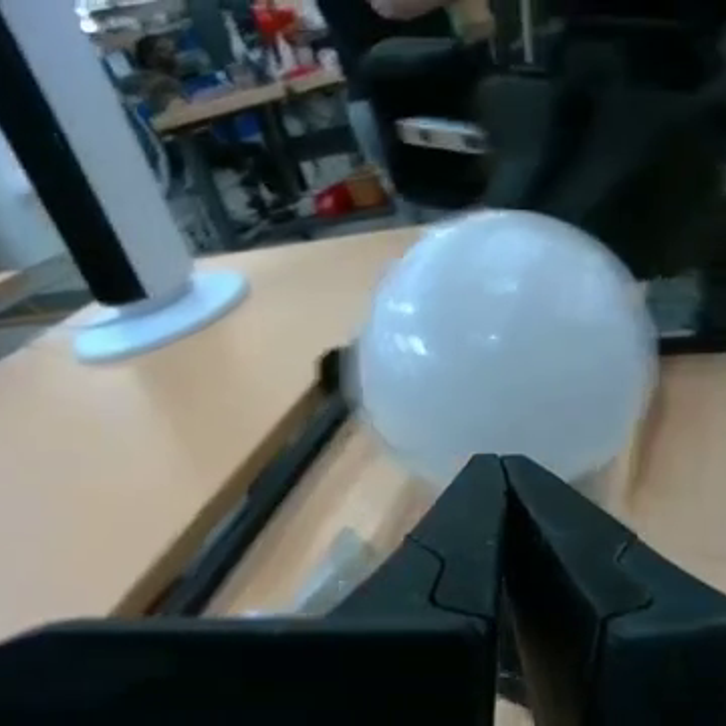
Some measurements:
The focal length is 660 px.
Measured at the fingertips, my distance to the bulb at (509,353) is 2.3 cm.
